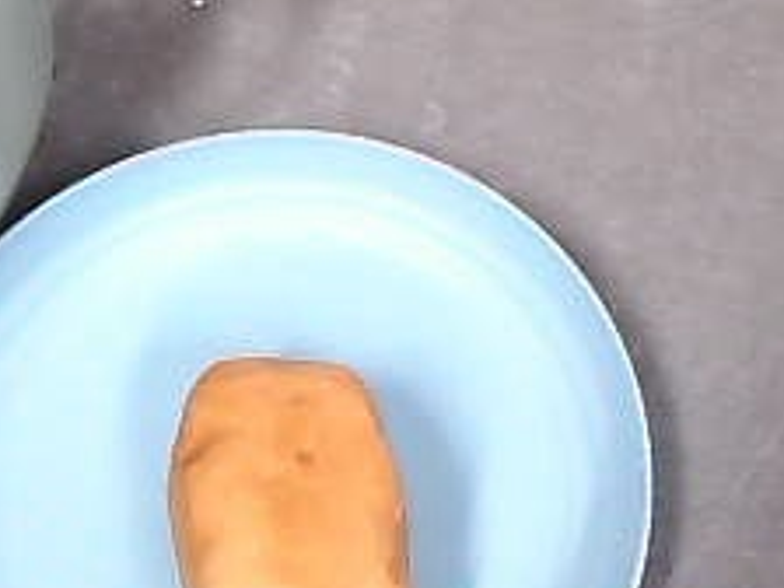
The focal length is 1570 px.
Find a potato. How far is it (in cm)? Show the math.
Position in the image: (281, 467)
Opposite edges: (178, 551), (405, 528)
Apparent size = sqrt((405 - 178)^2 + (551 - 528)^2) = 228 px
Actual size: about 5.2 cm
Depth = focal length * actual size / apparent size = 1570 * 5.2 / 228 = 35.8 cm
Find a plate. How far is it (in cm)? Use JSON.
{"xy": [299, 243], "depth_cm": 45.6}
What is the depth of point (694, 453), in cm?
42.8
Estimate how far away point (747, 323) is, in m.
0.45
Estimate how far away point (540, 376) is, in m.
0.43
